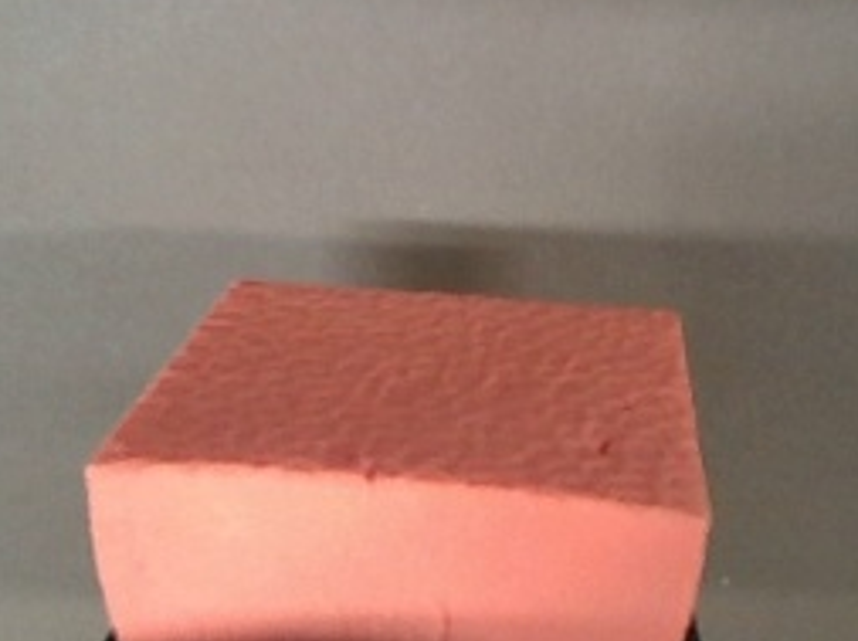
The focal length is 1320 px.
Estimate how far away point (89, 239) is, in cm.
21.8
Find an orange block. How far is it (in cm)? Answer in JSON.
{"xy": [398, 520], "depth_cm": 11.9}
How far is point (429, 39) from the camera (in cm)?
20.5
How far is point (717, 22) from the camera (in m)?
0.203
